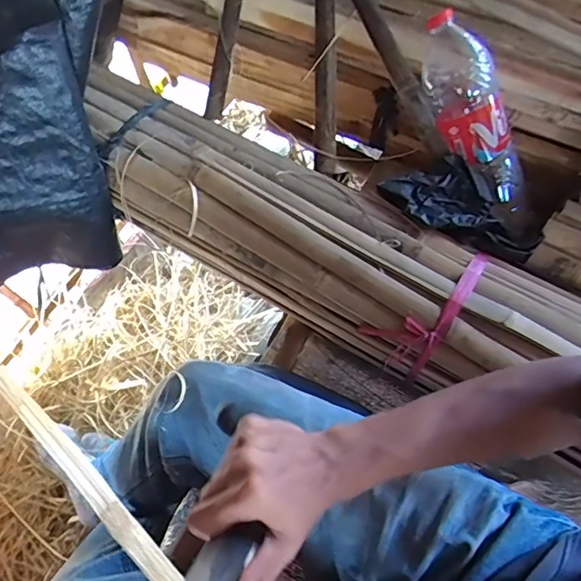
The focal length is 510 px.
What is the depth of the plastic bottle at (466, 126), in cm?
70.5
